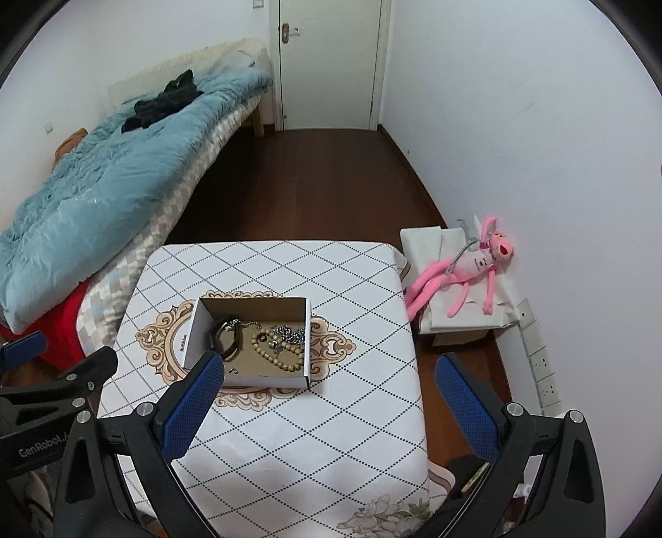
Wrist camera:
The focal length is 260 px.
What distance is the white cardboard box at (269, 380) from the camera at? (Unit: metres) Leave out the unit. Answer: 0.318
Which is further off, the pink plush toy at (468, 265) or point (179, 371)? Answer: pink plush toy at (468, 265)
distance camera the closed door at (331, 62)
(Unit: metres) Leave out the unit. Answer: 1.503
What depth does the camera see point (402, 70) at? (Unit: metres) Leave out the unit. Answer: 1.273
